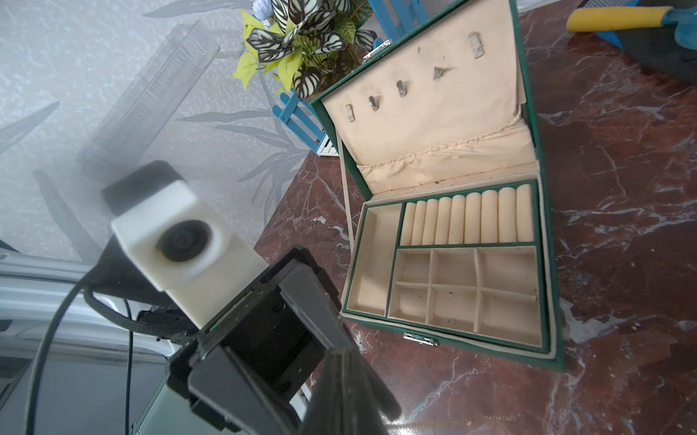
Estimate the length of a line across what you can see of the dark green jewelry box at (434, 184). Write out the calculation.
True size ≈ 29.6 cm
Edges: (412, 31), (458, 346)
Size in pixels = √((458 − 412)² + (346 − 31)²) = 318 px
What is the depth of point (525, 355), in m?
0.20
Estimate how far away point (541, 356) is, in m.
0.19
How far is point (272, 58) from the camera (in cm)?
34.6
